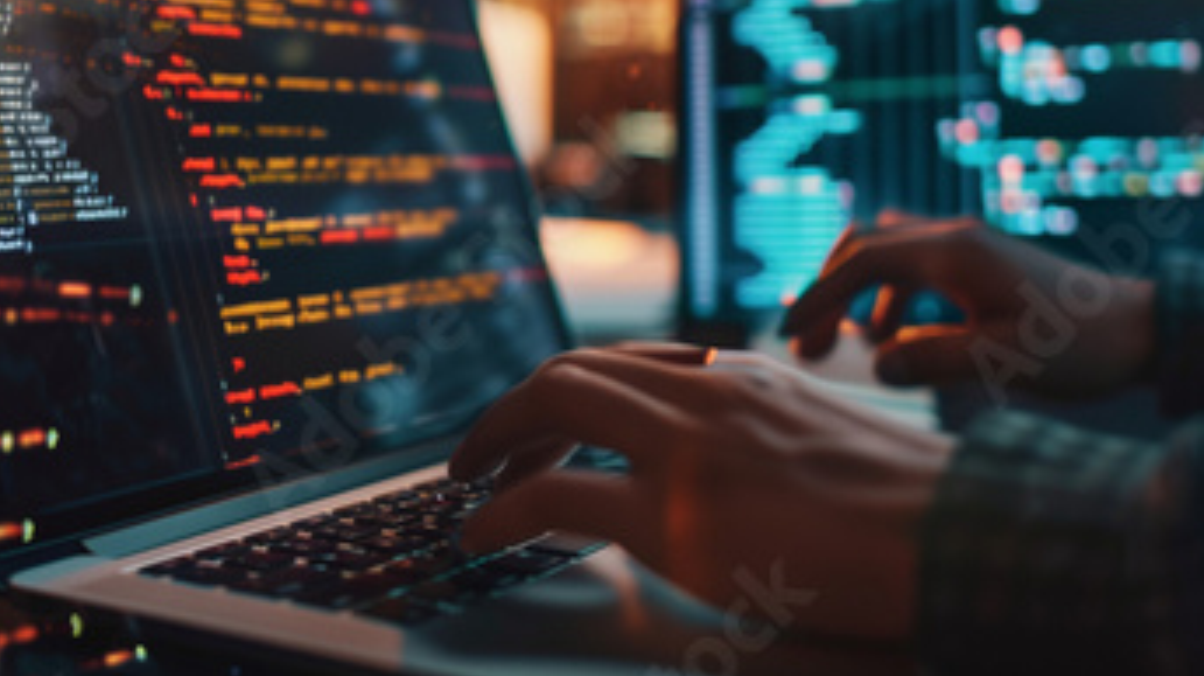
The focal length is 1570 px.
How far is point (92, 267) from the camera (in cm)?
58.4
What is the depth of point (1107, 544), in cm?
43.5
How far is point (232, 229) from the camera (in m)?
0.639
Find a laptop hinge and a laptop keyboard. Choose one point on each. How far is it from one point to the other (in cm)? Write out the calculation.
Laptop hinge: at (260, 502), depth ≈ 60.9 cm
Laptop keyboard: at (376, 558), depth ≈ 53.1 cm
Gap across the image ≈ 5.1 cm
Depth gap = 60.9 - 53.1 = 7.8 cm
Straight-line distance = √(gap across the image² + depth gap²) = √(5.1² + 7.8²) = 9.3 cm
